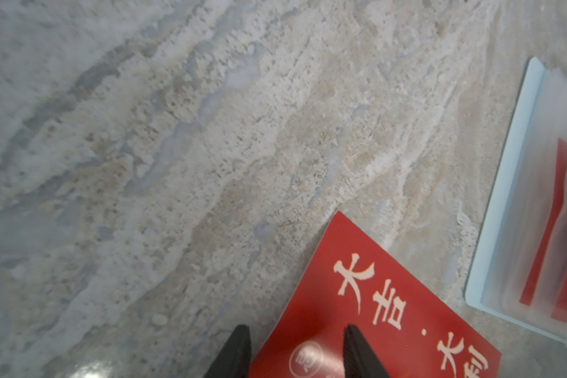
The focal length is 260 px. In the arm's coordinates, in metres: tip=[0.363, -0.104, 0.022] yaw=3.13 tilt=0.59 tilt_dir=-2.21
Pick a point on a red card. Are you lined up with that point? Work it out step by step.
Red card: pixel (355, 287)
Where the gripper would land: (292, 325)
Error right in the image ~ 0.029 m
Error up in the image ~ 0.010 m
Image right, in the arm's axes = (cos(yaw), sin(yaw)) = (cos(3.13), sin(3.13)) = (-1.000, 0.012)
Image up, in the arm's axes = (-sin(yaw), cos(yaw)) = (-0.012, -1.000)
Move = error right * image right + error up * image up = 0.029 * (-1.000, 0.012) + 0.010 * (-0.012, -1.000) = (-0.029, -0.010) m
Goal = tip + move = (0.363, -0.104) + (-0.029, -0.010) = (0.334, -0.114) m
Distance to move = sqrt((-0.029)**2 + (-0.010)**2) = 0.031 m
Lined up (within 0.02 m)? 0.031 >= 0.02, so no
